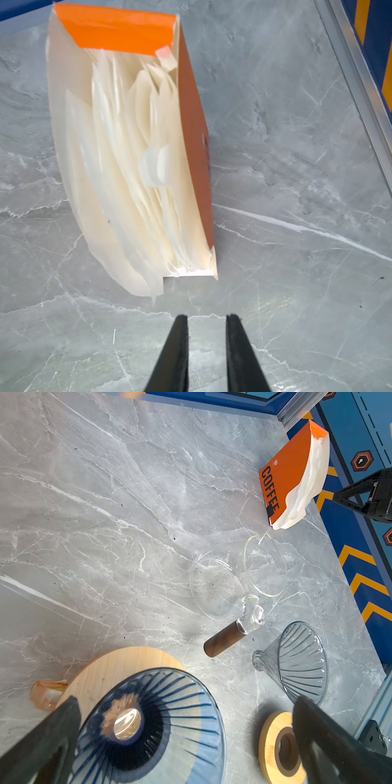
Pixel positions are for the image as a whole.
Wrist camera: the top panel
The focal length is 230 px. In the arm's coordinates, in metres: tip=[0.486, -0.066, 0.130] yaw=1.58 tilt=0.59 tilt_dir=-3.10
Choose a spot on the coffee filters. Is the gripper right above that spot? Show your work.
Coffee filters: at (125, 167)
Where the gripper would land: (211, 271)
Gap right in the picture ≈ -0.038 m
Gap up in the picture ≈ 0.064 m
Picture right, in the arm's axes = (cos(yaw), sin(yaw)) = (cos(1.58), sin(1.58)) = (-0.009, 1.000)
Picture up, in the arm's axes = (-sin(yaw), cos(yaw)) = (-1.000, -0.009)
Move = gap right * picture right + gap up * picture up = -0.038 * (-0.009, 1.000) + 0.064 * (-1.000, -0.009) = (-0.064, -0.039) m
Goal = tip + move = (0.486, -0.066) + (-0.064, -0.039) = (0.422, -0.105) m
Length of the move = sqrt((-0.064)^2 + (-0.039)^2) = 0.075 m
Lined up (within 0.02 m)? 0.075 >= 0.02, so no
